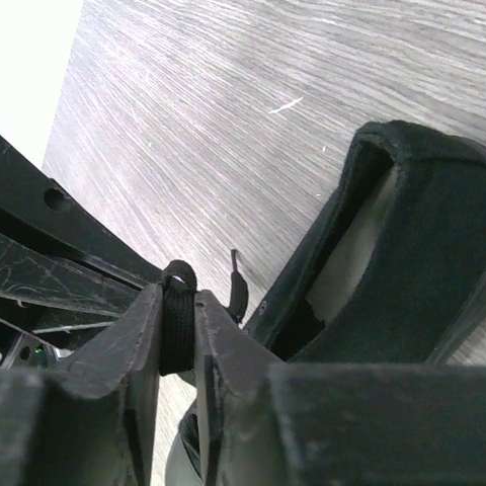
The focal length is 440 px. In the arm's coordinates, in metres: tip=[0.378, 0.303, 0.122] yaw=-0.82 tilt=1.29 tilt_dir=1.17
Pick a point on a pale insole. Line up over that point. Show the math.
Pale insole: pixel (336, 282)
Going straight down, the gripper lands at: (278, 300)
Gap right in the picture ≈ 0.025 m
Gap up in the picture ≈ 0.005 m
Picture right, in the arm's axes = (cos(yaw), sin(yaw)) = (cos(-0.82), sin(-0.82)) = (0.682, -0.731)
Picture up, in the arm's axes = (-sin(yaw), cos(yaw)) = (0.731, 0.682)
Move = gap right × picture right + gap up × picture up = 0.025 × (0.682, -0.731) + 0.005 × (0.731, 0.682) = (0.021, -0.015) m
New position = tip + move = (0.378, 0.303) + (0.021, -0.015) = (0.399, 0.288) m
Distance to move = √(0.021² + (-0.015)²) = 0.026 m
Already lined up (within 0.02 m)? 0.026 ≥ 0.02, so no
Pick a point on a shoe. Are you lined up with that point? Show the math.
Shoe: pixel (408, 260)
Going straight down, the gripper lands at: (278, 300)
Gap right in the picture ≈ 0.054 m
Gap up in the picture ≈ 0.010 m
Picture right, in the arm's axes = (cos(yaw), sin(yaw)) = (cos(-0.82), sin(-0.82)) = (0.682, -0.731)
Picture up, in the arm's axes = (-sin(yaw), cos(yaw)) = (0.731, 0.682)
Move = gap right × picture right + gap up × picture up = 0.054 × (0.682, -0.731) + 0.010 × (0.731, 0.682) = (0.044, -0.033) m
New position = tip + move = (0.378, 0.303) + (0.044, -0.033) = (0.422, 0.270) m
Distance to move = √(0.044² + (-0.033)²) = 0.055 m
Lined up (within 0.02 m)? 0.055 ≥ 0.02, so no
